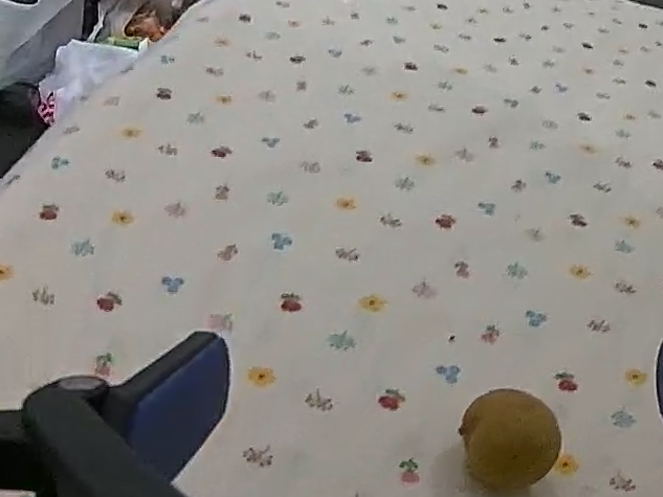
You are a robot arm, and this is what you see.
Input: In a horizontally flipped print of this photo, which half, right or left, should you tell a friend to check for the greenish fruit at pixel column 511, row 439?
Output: left
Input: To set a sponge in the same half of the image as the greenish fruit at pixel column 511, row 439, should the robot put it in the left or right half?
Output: right
